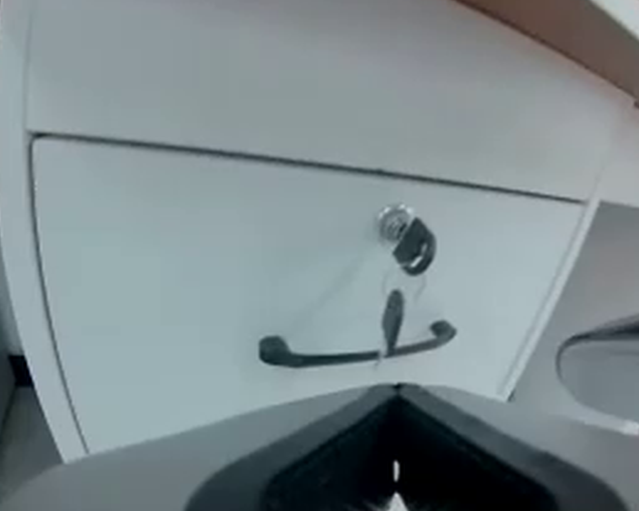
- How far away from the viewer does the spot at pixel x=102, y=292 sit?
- 0.150 m
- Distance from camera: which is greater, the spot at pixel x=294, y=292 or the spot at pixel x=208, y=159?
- the spot at pixel x=294, y=292
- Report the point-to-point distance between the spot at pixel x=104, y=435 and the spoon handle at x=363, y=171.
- no spoon handle visible
